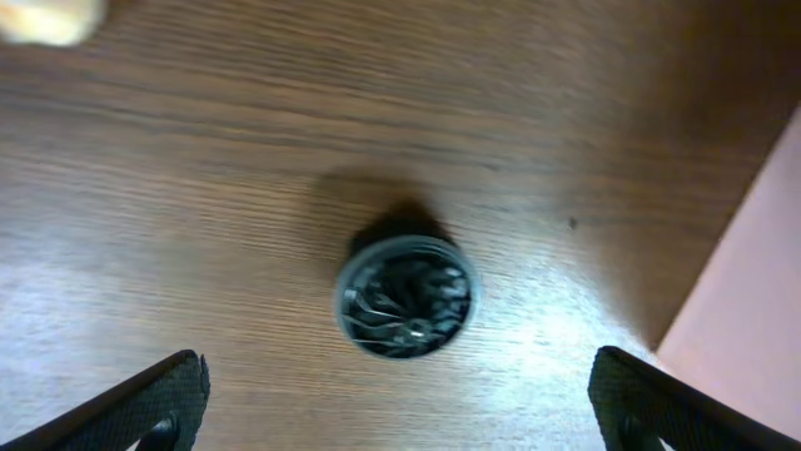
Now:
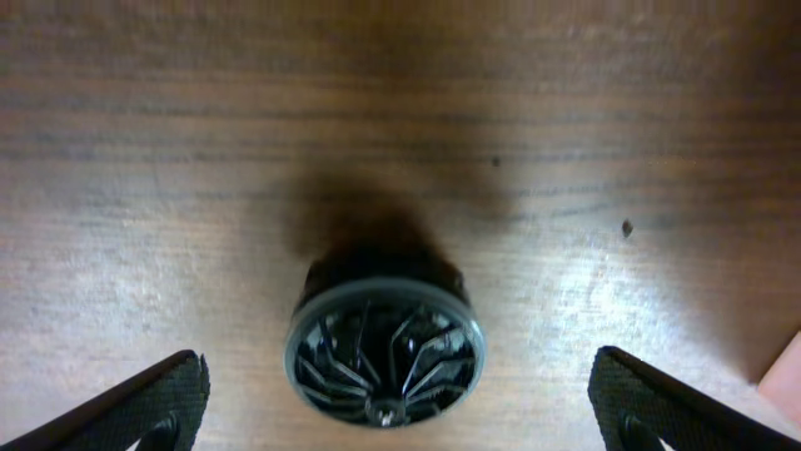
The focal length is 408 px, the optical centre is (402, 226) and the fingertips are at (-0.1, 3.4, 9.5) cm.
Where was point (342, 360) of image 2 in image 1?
[387, 293]
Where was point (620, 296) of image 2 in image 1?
[567, 275]
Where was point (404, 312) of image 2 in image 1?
[429, 261]
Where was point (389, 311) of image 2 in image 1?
[418, 260]
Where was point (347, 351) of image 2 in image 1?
[390, 288]
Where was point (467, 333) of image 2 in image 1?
[469, 282]
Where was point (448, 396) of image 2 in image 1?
[454, 329]
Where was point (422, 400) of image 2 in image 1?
[438, 330]
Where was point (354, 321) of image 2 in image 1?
[396, 266]
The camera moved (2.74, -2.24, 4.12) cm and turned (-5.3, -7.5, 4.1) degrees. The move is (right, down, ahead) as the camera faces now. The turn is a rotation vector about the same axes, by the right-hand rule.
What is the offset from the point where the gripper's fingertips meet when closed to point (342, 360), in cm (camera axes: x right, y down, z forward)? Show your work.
Same point in image 1: (387, 293)
Lens distortion: small
Without the rotation = (387, 293) rotated by (5.3, 7.5, -4.1) degrees = (444, 254)
Shift in y = 254 − 360 = -106 px
Pixels from centre = 254 − 226 = 28 px
Depth = (focal length × move down − pixels from centre × move ahead) ÷ shift = (408 × (-2.24) − 28 × 4.12) ÷ (-106) = (-913.92 − 115.36) ÷ (-106) = -1029.28 ÷ (-106) = 9.7 cm
Right of the camera = (x − centre x) × depth ÷ focal length = (342 − 402) × 9.7 ÷ 408 = -1.4 cm
Down from the camera = (y − centre y) × depth ÷ focal length = (360 − 226) × 9.7 ÷ 408 = 3.2 cm
From the fingertips = (right, down, depth) − fingertips = (-1.4, 3.2, 9.7) − (-0.1, 3.4, 9.5) = (-1.3, -0.2, 0.2) cm
Between the fingers? yes
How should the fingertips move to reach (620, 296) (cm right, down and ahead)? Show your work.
Same point in image 1: (567, 275)
Lens distortion: small
Without the rotation = (567, 275) rotated by (5.3, 7.5, -4.1) degrees = (634, 224)
Shift in y = 224 − 296 = -72 px
Pixels from centre = 224 − 226 = -2 px
Depth = (focal length × move down − pixels from centre × move ahead) ÷ shift = (408 × (-2.24) − (-2) × 4.12) ÷ (-72) = (-913.92 − (-8.24)) ÷ (-72) = -905.68 ÷ (-72) = 12.6 cm
Right of the camera = (x − centre x) × depth ÷ focal length = (620 − 402) × 12.6 ÷ 408 = 6.7 cm
Down from the camera = (y − centre y) × depth ÷ focal length = (296 − 226) × 12.6 ÷ 408 = 2.2 cm
From the fingertips = (right, down, depth) − fingertips = (6.7, 2.2, 12.6) − (-0.1, 3.4, 9.5) = (6.8, -1.2, 3.1) cm
Between the fingers? no
